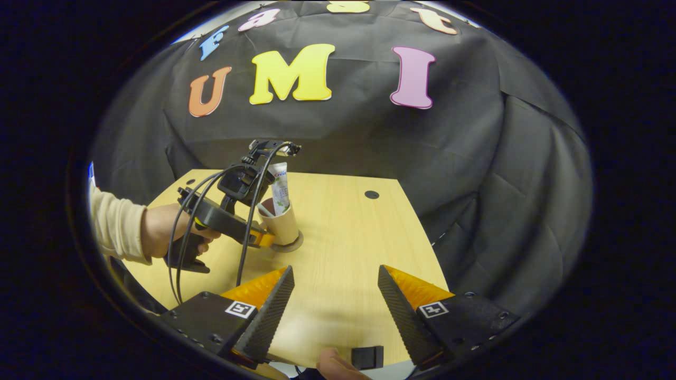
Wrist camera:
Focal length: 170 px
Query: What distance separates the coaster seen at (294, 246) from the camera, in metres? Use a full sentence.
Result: The z-distance from the camera to the coaster seen at (294, 246) is 0.368 metres.
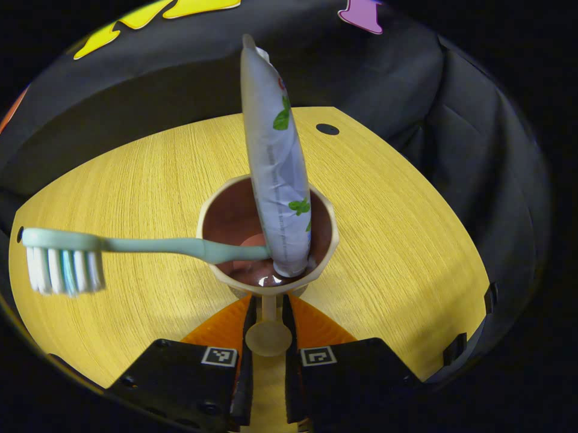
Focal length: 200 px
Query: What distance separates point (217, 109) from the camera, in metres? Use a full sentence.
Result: The z-distance from the camera to point (217, 109) is 0.424 metres.
